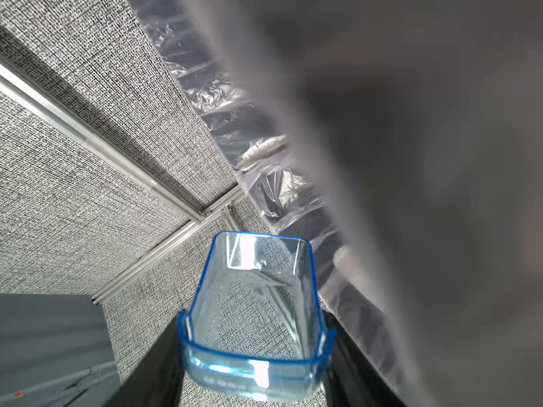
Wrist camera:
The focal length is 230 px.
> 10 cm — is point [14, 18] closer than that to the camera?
No
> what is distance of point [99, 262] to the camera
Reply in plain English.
Relative to the camera, point [99, 262] sits at a depth of 69.4 cm.
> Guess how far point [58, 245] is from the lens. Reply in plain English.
Looking through the camera, point [58, 245] is about 55.0 cm away.
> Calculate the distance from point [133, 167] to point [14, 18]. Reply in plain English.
A string stretched from point [133, 167] to point [14, 18] would measure 27.1 cm.
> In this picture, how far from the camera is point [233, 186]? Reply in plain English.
Along the camera's viewing axis, point [233, 186] is 86.9 cm out.
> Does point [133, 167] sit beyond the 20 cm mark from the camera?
Yes
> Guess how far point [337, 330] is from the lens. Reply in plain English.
From where the picture was taken, point [337, 330] is about 9.2 cm away.
